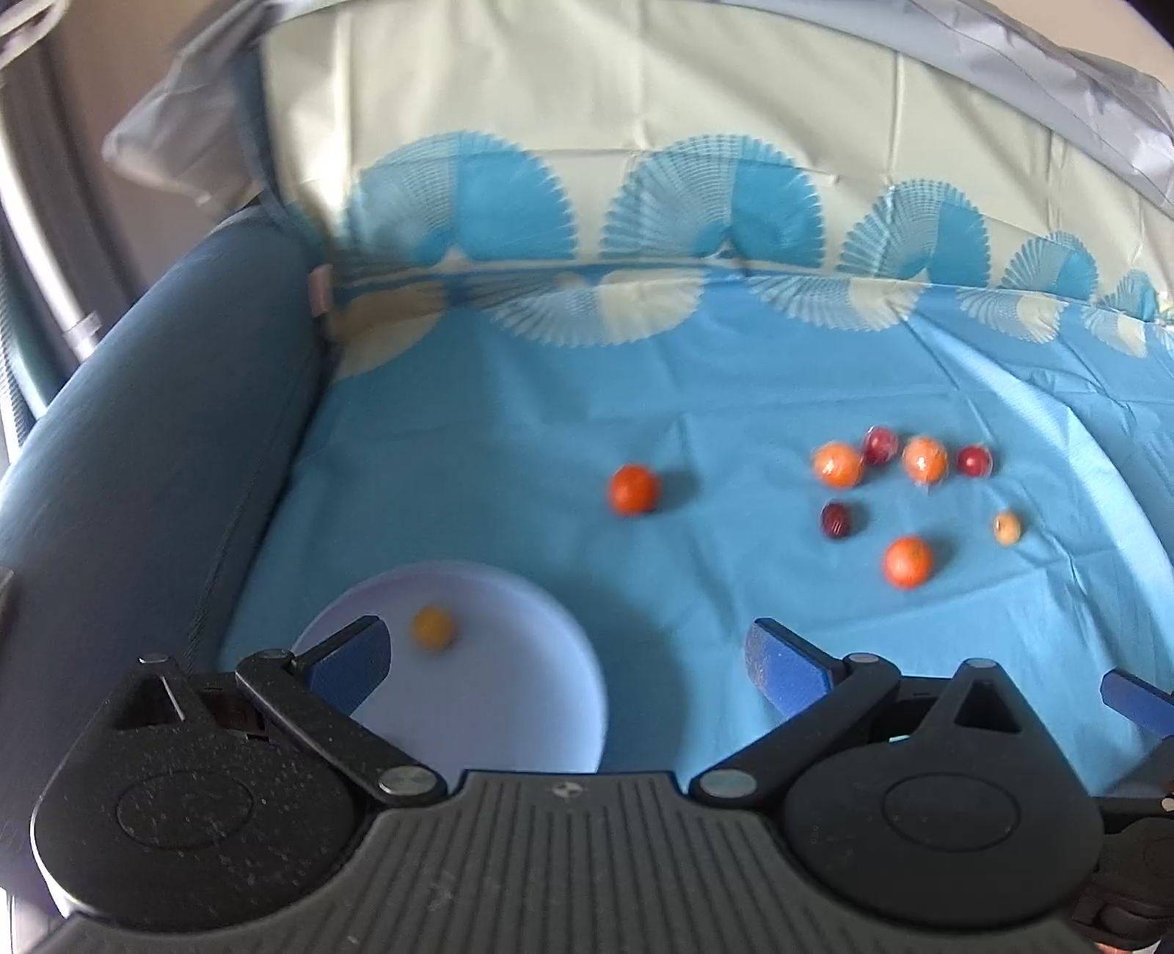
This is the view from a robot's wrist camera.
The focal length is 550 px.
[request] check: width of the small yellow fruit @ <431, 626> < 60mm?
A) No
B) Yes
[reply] B) Yes
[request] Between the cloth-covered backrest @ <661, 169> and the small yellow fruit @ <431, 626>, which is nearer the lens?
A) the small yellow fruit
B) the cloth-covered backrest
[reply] A) the small yellow fruit
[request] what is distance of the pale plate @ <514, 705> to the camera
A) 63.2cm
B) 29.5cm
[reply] B) 29.5cm
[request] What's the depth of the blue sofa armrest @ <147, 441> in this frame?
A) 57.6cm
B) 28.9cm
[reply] B) 28.9cm
